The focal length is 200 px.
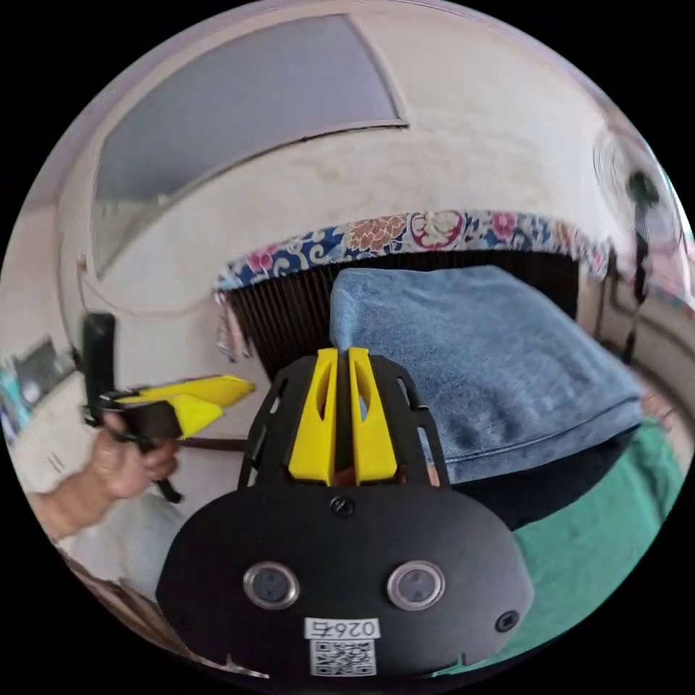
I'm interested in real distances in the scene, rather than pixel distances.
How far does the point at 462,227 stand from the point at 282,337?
838mm

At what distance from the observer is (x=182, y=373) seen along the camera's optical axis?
1046mm

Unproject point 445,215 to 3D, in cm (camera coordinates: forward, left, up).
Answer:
(57.4, -33.6, 47.9)

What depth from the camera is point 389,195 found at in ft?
2.08

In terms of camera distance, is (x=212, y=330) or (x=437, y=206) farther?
(x=212, y=330)

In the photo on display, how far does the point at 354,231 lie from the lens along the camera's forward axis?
2.079 feet

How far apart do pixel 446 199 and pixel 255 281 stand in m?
0.84

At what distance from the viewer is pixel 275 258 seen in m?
0.69

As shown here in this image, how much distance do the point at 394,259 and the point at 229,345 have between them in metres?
0.79

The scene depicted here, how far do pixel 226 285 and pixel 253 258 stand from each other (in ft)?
0.53

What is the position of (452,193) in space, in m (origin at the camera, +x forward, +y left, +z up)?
(0.605, -0.412, 0.632)

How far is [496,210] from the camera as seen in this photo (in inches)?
23.62

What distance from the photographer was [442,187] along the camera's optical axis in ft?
1.97

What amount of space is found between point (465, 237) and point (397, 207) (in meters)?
0.28

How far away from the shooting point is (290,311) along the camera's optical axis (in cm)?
79.8

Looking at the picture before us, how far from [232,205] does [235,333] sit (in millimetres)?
569

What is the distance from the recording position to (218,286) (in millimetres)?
719

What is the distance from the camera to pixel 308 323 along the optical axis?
2.679 ft

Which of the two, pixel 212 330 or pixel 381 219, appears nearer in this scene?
pixel 381 219

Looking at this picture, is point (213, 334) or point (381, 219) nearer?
point (381, 219)

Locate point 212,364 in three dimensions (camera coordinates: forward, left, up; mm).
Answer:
(998, 778, -70)
